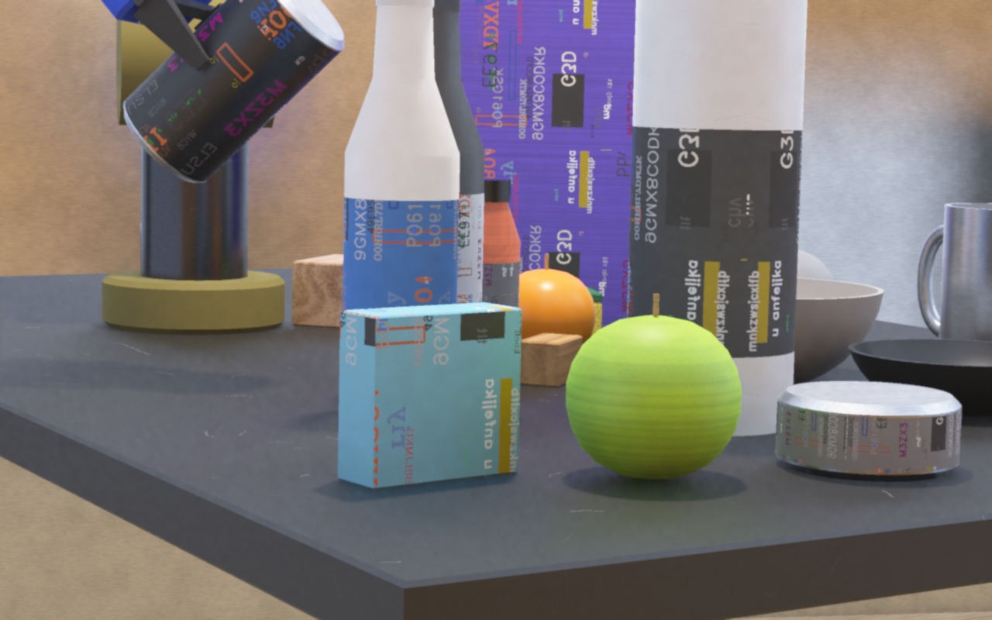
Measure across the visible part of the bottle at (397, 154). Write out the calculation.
Real span ≈ 5.9 cm
Edge pixels: (345, 154), (459, 156)
Span in the image = √((459 - 345)² + (156 - 154)²) = 114 px
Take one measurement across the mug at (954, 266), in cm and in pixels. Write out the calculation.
Real span ≈ 8.2 cm
Edge pixels: (954, 203), (954, 339)
Span in the image = 339 - 203 = 136 px
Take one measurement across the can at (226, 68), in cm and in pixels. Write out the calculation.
Real span ≈ 6.2 cm
Edge pixels: (196, 37), (272, 116)
Span in the image = √((272 - 196)² + (116 - 37)²) = 110 px
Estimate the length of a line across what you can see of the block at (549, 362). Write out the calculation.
Real span ≈ 3.1 cm
Edge pixels: (548, 386), (552, 334)
Span in the image = √((552 - 548)² + (386 - 334)²) = 52 px
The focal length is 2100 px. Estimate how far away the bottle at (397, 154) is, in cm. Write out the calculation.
Distance = focal length · real span / span in the image = 2100 · 5.9 / 114 = 108.7 cm
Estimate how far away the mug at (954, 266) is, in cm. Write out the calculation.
Distance = focal length · real span / span in the image = 2100 · 8.2 / 136 = 126.6 cm
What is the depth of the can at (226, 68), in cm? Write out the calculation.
Distance = focal length · real span / span in the image = 2100 · 6.2 / 110 = 118.4 cm
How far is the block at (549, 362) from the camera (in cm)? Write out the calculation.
Distance = focal length · real span / span in the image = 2100 · 3.1 / 52 = 125.2 cm
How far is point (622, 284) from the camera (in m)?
1.51
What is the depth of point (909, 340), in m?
1.23
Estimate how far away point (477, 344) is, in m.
0.93
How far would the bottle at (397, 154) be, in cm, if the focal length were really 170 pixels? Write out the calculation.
Distance = focal length · real span / span in the image = 170 · 5.9 / 114 = 8.8 cm
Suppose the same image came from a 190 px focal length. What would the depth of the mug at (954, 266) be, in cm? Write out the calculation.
Distance = focal length · real span / span in the image = 190 · 8.2 / 136 = 11.5 cm
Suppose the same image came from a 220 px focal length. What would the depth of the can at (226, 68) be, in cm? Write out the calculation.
Distance = focal length · real span / span in the image = 220 · 6.2 / 110 = 12.4 cm
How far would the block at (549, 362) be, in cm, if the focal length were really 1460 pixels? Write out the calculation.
Distance = focal length · real span / span in the image = 1460 · 3.1 / 52 = 87.0 cm
